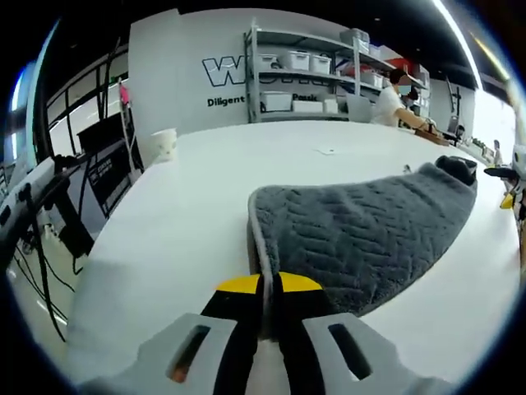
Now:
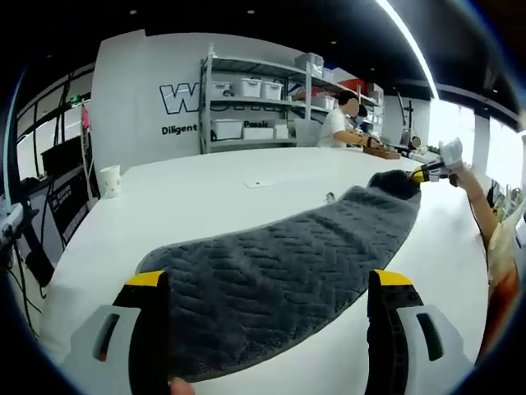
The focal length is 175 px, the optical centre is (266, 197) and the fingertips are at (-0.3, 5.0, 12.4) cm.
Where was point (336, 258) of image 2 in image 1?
[426, 217]
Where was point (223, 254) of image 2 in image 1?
[337, 200]
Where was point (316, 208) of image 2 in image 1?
[399, 175]
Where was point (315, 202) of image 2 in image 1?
[394, 172]
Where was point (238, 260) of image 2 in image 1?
[352, 207]
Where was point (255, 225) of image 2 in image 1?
[348, 182]
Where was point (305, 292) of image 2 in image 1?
[412, 239]
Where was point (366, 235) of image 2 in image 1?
[443, 204]
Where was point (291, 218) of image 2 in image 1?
[383, 180]
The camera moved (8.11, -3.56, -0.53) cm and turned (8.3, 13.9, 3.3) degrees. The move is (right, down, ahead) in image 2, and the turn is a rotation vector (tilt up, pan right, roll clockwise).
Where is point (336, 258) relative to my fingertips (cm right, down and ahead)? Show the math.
Match in image 1: (426, 217)
Lens distortion: too large to triangulate
Depth by eye ~ 19.8 cm
Right of the camera ~ 8.8 cm
Down from the camera ~ 7.7 cm
From the fingertips = (right, down, depth) - fingertips = (8.8, 7.7, 19.8) - (-0.3, 5.0, 12.4) = (9.1, 2.7, 7.4) cm
Would the fingertips close on that exact spot? no
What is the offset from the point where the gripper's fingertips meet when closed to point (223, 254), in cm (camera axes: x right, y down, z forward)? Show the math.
Match in image 1: (337, 200)
Lens distortion: too large to triangulate
Depth by eye ~ 20.3 cm
Right of the camera ~ -5.4 cm
Down from the camera ~ 7.1 cm
From the fingertips = (right, down, depth) - fingertips = (-5.4, 7.1, 20.3) - (-0.3, 5.0, 12.4) = (-5.1, 2.1, 7.9) cm
Would the fingertips close on that exact spot? no
